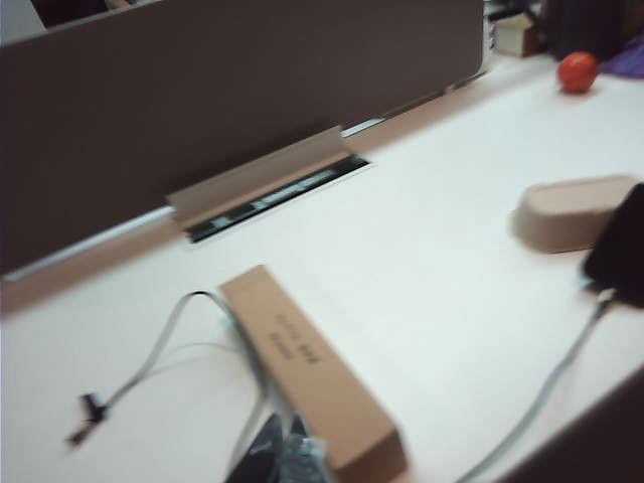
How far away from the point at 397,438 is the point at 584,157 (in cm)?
61.6

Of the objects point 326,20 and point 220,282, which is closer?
point 220,282

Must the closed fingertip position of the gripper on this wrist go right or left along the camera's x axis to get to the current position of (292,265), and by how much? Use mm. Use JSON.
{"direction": "left", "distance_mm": 49}

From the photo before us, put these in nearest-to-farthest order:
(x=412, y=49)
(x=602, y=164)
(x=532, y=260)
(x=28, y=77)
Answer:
(x=532, y=260)
(x=28, y=77)
(x=602, y=164)
(x=412, y=49)

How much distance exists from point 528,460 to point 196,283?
0.499 metres

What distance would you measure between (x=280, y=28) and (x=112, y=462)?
705 millimetres

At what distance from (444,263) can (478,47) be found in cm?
67.2

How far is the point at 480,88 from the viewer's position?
42.75 inches

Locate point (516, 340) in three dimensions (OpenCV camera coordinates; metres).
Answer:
(0.207, 0.109, 0.511)

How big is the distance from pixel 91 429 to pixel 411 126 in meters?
0.800

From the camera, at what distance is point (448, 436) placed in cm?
44.1

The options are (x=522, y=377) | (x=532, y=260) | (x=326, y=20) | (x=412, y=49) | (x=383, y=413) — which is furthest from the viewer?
(x=412, y=49)

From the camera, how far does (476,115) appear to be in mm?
977

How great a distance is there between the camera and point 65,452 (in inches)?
20.09

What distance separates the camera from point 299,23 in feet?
2.692

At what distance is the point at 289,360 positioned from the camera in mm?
466

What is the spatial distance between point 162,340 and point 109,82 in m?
0.413

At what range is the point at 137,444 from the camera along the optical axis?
50.0 centimetres

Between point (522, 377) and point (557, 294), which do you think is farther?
point (557, 294)

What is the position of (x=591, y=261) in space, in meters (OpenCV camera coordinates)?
(0.306, 0.021, 0.539)

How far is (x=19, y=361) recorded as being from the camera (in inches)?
25.21

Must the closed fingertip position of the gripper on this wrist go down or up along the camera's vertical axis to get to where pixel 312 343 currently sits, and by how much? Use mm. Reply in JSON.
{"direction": "down", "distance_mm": 68}

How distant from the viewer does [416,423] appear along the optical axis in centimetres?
45.7

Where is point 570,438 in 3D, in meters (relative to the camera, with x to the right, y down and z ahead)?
(0.225, 0.183, 0.431)

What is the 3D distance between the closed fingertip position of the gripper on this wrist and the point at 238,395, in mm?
460

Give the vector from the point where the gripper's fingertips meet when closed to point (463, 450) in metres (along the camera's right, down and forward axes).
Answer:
(0.133, 0.155, 0.332)

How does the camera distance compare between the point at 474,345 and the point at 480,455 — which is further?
the point at 474,345
